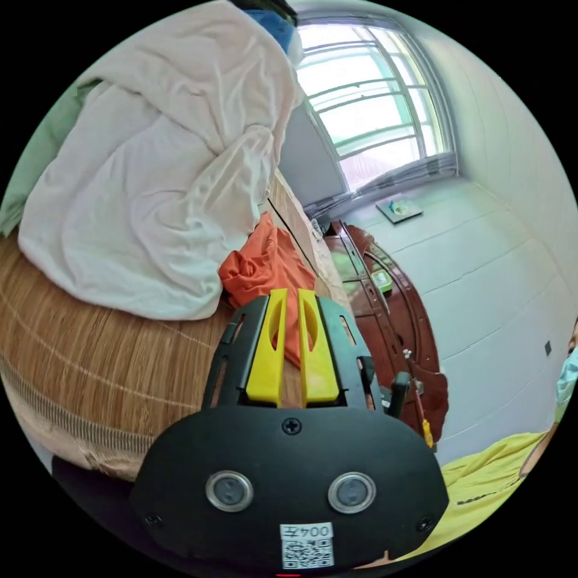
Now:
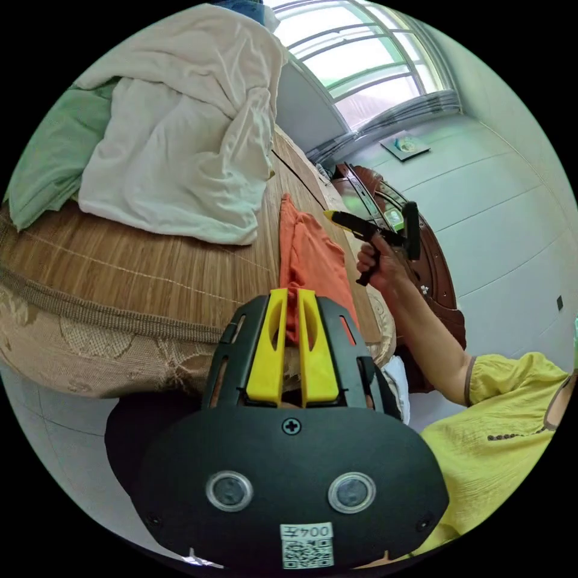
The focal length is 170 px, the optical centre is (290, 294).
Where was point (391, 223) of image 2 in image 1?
[378, 284]
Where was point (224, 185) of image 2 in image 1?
[184, 239]
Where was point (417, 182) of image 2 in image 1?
[407, 245]
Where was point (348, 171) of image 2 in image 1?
[341, 229]
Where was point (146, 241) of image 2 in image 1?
[69, 308]
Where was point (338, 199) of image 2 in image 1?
[327, 256]
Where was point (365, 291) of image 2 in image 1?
hidden
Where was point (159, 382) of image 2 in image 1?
moved
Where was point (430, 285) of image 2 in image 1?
[413, 348]
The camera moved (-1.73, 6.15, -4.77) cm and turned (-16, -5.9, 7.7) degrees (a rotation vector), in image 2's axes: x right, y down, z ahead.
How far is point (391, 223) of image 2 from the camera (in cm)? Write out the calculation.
Same point in image 1: (378, 284)
Lens distortion: too large to triangulate
Depth ≈ 119.6 cm
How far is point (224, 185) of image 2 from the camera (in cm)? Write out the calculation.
Same point in image 1: (184, 239)
Lens distortion: too large to triangulate
Depth ≈ 19.2 cm
